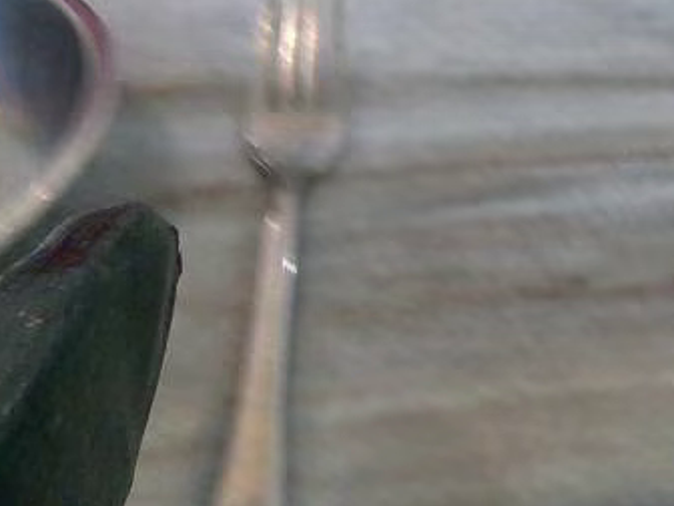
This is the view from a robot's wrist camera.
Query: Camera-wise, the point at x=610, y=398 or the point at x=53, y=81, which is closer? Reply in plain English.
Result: Pretty sure it's the point at x=610, y=398.
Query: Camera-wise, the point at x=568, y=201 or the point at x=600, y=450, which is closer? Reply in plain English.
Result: Pretty sure it's the point at x=600, y=450.
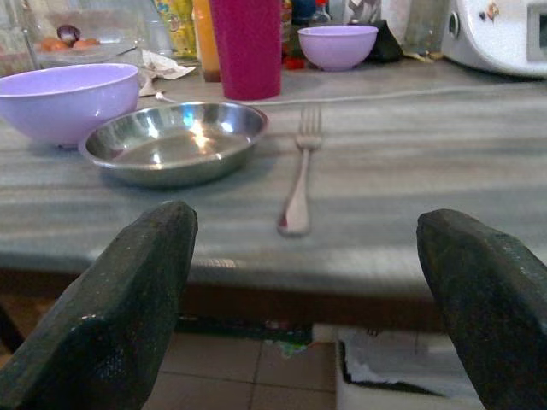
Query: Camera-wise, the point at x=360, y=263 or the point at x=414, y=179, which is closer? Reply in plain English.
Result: Pretty sure it's the point at x=360, y=263.
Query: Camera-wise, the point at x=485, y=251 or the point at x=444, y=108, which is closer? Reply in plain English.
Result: Pretty sure it's the point at x=485, y=251.
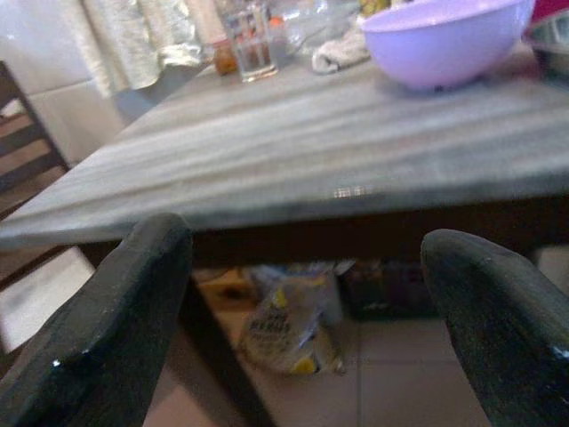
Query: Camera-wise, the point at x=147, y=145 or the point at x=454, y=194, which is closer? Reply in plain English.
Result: Pretty sure it's the point at x=454, y=194.
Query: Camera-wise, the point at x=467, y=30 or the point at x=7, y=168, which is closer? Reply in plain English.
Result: Pretty sure it's the point at x=467, y=30.
